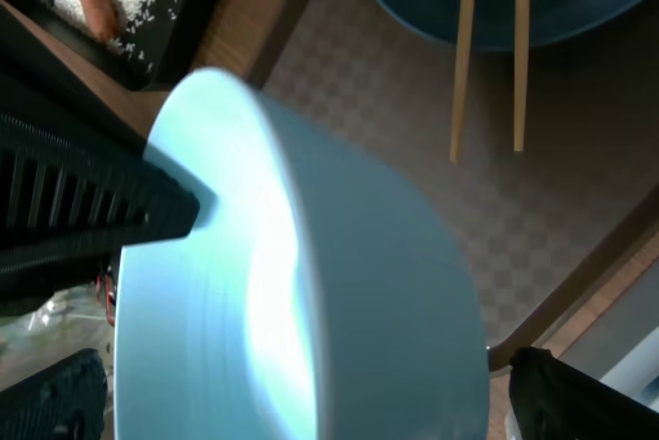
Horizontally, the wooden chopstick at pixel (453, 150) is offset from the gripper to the right.
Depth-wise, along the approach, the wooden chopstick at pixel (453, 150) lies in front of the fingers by 15.7 centimetres.
